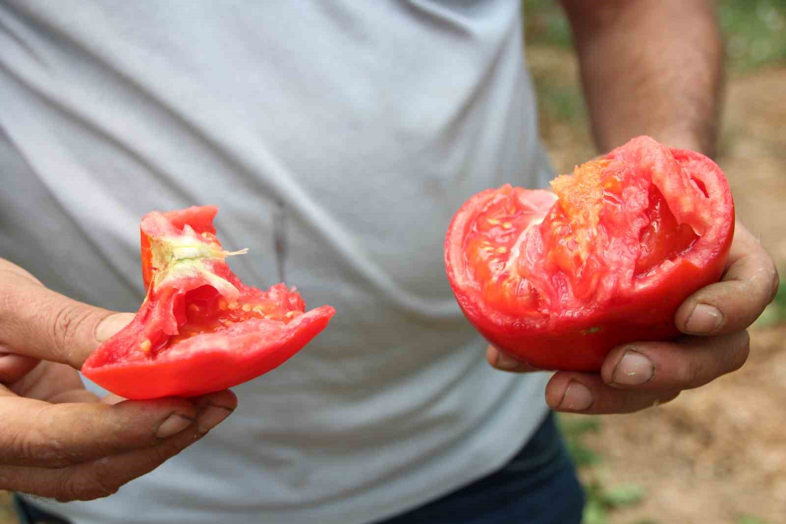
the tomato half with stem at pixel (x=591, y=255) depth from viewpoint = 39 cm
